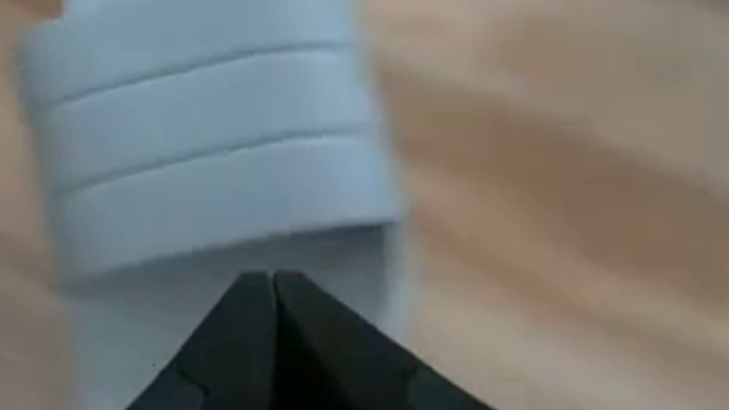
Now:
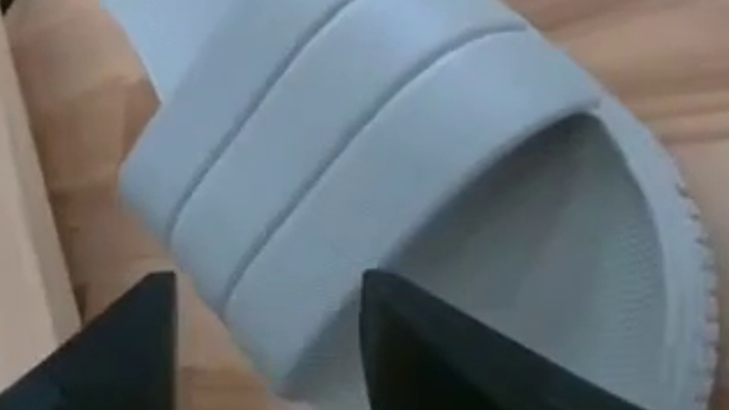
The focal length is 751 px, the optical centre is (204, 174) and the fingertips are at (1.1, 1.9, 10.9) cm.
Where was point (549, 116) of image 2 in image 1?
[376, 218]
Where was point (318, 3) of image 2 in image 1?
[275, 35]
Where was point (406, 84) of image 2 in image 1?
[301, 137]
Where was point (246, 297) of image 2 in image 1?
[91, 203]
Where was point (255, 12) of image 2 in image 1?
[220, 3]
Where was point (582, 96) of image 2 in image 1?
[397, 212]
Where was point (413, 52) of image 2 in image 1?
[325, 119]
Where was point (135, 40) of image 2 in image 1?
out of view
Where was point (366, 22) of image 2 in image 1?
[304, 74]
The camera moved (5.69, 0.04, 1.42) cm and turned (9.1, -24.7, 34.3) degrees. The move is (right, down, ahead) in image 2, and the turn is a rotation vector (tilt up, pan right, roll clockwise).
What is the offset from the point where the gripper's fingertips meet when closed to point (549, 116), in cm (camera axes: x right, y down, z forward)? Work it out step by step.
In image 1: (376, 218)
Lens distortion: small
With the camera's turn undone = (376, 218) rotated by (-9.1, 24.7, -34.3) degrees = (798, 115)
Parallax in x = 798 − 549 = 249 px
Pixels from centre = 798 − 204 = 594 px
Depth = (focal length × move right − pixels from centre × move ahead) ÷ parallax = (751 × 5.69 − 594 × 1.42) ÷ 249 = (4273.19 − 843.48) ÷ 249 = 3429.71 ÷ 249 = 13.8 cm
Right of the camera = (x − centre x) × depth ÷ focal length = (549 − 204) × 13.8 ÷ 751 = 6.3 cm
Down from the camera = (y − centre y) × depth ÷ focal length = (116 − 174) × 13.8 ÷ 751 = -1.1 cm
Offset = (right, down, depth) − fingertips = (6.3, -1.1, 13.8) − (1.1, 1.9, 10.9) = (5.2, -3.0, 2.9) cm
Between the fingers? no
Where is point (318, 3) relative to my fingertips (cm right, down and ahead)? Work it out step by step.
In image 1: (275, 35)
Lens distortion: small
With the camera's turn undone = (275, 35) rotated by (-9.1, 24.7, -34.3) degrees = (542, 23)
Parallax in x = 542 − 318 = 224 px
Pixels from centre = 542 − 204 = 338 px
Depth = (focal length × move right − pixels from centre × move ahead) ÷ parallax = (751 × 5.69 − 338 × 1.42) ÷ 224 = (4273.19 − 479.96) ÷ 224 = 3793.23 ÷ 224 = 16.9 cm
Right of the camera = (x − centre x) × depth ÷ focal length = (318 − 204) × 16.9 ÷ 751 = 2.6 cm
Down from the camera = (y − centre y) × depth ÷ focal length = (3 − 174) × 16.9 ÷ 751 = -3.8 cm
Offset = (right, down, depth) − fingertips = (2.6, -3.8, 16.9) − (1.1, 1.9, 10.9) = (1.5, -5.7, 6.0) cm
Between the fingers? no
